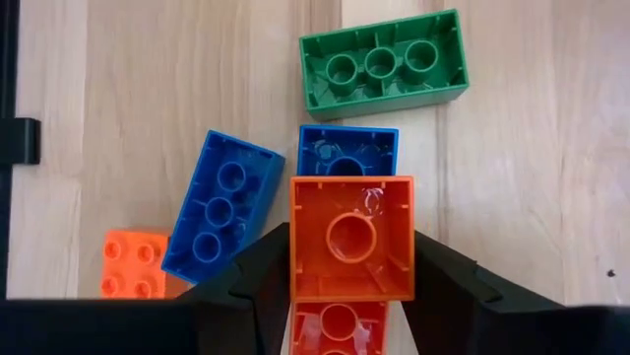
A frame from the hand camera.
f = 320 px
camera-nearest of the blue block at <221, 219> and the surface at <306, 247>: the surface at <306, 247>
front-most of the surface at <459, 190>, the orange block at <351, 237>: the orange block at <351, 237>
distance from camera to the surface at <150, 209>: 16.4 cm
the surface at <279, 284> range from camera: 7.3 cm
